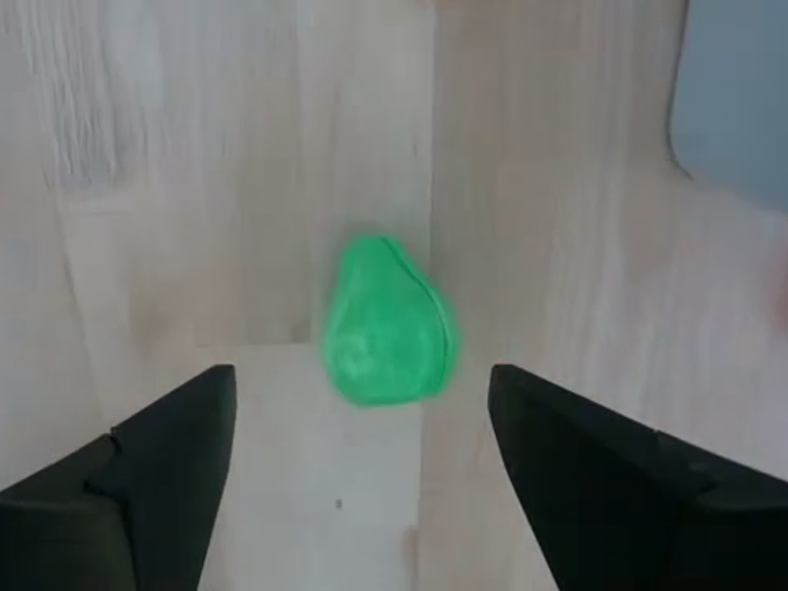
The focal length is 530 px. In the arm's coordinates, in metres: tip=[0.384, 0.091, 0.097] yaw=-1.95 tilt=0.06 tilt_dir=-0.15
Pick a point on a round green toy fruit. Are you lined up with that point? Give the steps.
Round green toy fruit: pixel (386, 322)
Going straight down, the gripper lands at: (353, 298)
Error right in the picture ≈ 0.011 m
Error up in the picture ≈ -0.006 m
Picture right, in the arm's axes = (cos(yaw), sin(yaw)) = (cos(-1.95), sin(-1.95)) = (-0.370, -0.929)
Picture up, in the arm's axes = (-sin(yaw), cos(yaw)) = (0.929, -0.370)
Move = error right × picture right + error up × picture up = 0.011 × (-0.370, -0.929) + (-0.006) × (0.929, -0.370) = (-0.010, -0.008) m
Target = tip + move = (0.384, 0.091) + (-0.010, -0.008) = (0.374, 0.083) m
Length of the move = √((-0.010)² + (-0.008)²) = 0.013 m
Lined up (within 0.02 m)? 0.013 < 0.02, so yes
